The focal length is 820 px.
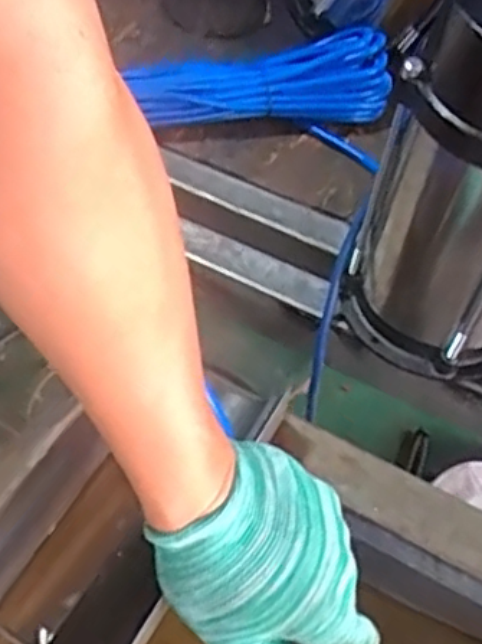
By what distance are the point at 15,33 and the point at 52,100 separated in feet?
0.08

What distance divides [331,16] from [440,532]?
45.5 cm

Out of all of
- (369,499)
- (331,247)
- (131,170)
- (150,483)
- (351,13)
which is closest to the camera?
(131,170)

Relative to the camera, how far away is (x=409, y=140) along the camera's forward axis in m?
0.46

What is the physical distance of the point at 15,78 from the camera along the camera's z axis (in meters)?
0.27

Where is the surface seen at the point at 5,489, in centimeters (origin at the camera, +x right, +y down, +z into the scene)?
(-14.3, 10.1, 50.3)

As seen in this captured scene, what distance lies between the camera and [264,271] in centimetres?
61.8

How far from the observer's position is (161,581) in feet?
1.37

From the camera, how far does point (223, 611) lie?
15.78 inches

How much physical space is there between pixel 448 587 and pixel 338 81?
43.1 centimetres

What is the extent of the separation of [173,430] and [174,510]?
4.8 centimetres

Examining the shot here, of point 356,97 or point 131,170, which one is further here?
point 356,97

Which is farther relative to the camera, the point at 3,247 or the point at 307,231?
the point at 307,231

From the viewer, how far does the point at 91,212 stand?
29.9 centimetres

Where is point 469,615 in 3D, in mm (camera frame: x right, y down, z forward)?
(148, 189, 527)

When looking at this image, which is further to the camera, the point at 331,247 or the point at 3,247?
the point at 331,247

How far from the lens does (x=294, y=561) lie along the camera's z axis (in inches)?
15.84

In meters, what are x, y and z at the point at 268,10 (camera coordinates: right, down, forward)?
(0.028, -0.311, 0.809)

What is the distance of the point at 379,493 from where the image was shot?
1.682 ft

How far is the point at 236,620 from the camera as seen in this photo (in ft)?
1.31

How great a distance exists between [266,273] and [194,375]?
0.25 meters

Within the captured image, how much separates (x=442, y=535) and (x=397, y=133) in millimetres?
243

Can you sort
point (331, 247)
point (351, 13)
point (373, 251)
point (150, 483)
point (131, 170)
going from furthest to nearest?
point (351, 13) > point (331, 247) > point (373, 251) > point (150, 483) > point (131, 170)
